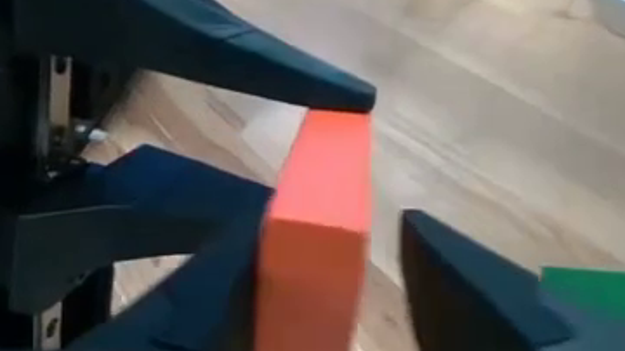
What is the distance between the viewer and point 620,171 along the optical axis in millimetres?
304

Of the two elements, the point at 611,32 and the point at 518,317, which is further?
the point at 611,32

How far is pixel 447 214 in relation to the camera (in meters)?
0.349

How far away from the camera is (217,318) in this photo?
0.219 ft

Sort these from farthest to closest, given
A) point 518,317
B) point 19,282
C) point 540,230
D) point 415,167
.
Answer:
point 415,167, point 540,230, point 19,282, point 518,317

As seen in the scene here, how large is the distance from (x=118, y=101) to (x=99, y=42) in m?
0.460

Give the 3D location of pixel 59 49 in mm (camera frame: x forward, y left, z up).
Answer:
(135, 63, 32)

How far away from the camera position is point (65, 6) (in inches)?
5.20

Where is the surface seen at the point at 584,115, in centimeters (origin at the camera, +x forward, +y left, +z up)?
(32.1, -15.2, 3.4)

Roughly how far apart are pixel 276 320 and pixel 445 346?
0.026 metres

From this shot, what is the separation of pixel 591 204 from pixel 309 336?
261 millimetres

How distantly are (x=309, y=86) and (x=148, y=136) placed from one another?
0.414 metres

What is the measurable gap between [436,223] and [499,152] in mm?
257

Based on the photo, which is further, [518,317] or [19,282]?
[19,282]

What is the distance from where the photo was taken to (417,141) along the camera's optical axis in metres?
0.373

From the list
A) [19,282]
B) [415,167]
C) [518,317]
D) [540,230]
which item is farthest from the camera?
[415,167]

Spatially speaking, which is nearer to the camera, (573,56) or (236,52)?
(236,52)

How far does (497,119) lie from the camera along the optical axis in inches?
13.67

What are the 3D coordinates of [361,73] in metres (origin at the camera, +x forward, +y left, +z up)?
(0.411, -0.036, 0.075)

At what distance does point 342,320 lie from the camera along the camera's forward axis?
0.299 ft

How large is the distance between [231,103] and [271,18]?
0.081 m

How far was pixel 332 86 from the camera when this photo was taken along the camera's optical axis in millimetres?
141

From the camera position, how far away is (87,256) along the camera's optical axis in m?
0.149
